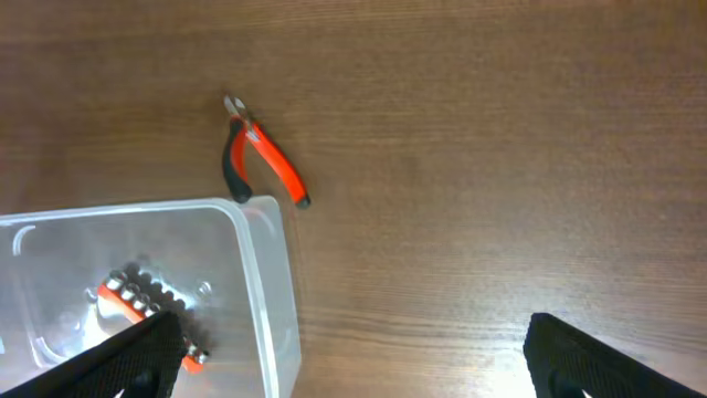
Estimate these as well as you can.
Guess how far pixel (497, 149) is from the lens. Reply in plain English.
The camera is 281 millimeters from pixel (497, 149).

How long would a straight line from pixel (366, 116) to pixel (417, 60) be? Reply in plain English.
Estimated: 58 millimeters.

Tell me the distance between pixel (497, 149) and pixel (504, 165). Reply in plain English.
Around 13 millimeters.

How far is pixel (417, 60) from me, looking through this camera? Reply in plain English.
Depth: 279 millimeters.

By what amount is pixel (53, 227) deeper than pixel (366, 116)? Reply in plain English.
Estimated 56 millimeters.

I'd like the distance from the camera to pixel (571, 102). Reply in plain English.
I'd estimate 268 millimeters.

Estimate the distance from the camera to pixel (423, 273). Reply in plain English.
The camera is 304 millimeters from pixel (423, 273).

